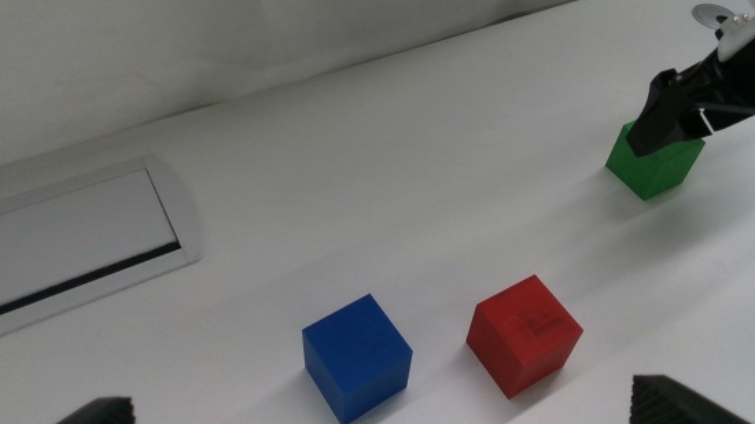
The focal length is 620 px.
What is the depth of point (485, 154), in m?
0.533
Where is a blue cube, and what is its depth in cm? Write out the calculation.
Pixel: (357, 358)
Endpoints: (330, 315), (384, 399)
Size in pixels = √((384 − 330)² + (399 − 315)²) = 100 px
Physical size ≈ 6.3 cm
Depth = focal length × physical size / size in pixels = 620 × 6.3 / 100 = 39.1 cm
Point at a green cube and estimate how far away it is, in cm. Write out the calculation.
Pixel: (652, 165)
Endpoints: (615, 144), (685, 176)
Size in pixels = √((685 − 615)² + (176 − 144)²) = 77 px
Physical size ≈ 6.0 cm
Depth = focal length × physical size / size in pixels = 620 × 6.0 / 77 = 48.3 cm
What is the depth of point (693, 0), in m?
0.708
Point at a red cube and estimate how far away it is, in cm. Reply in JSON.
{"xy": [523, 334], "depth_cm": 36.9}
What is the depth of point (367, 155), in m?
0.528
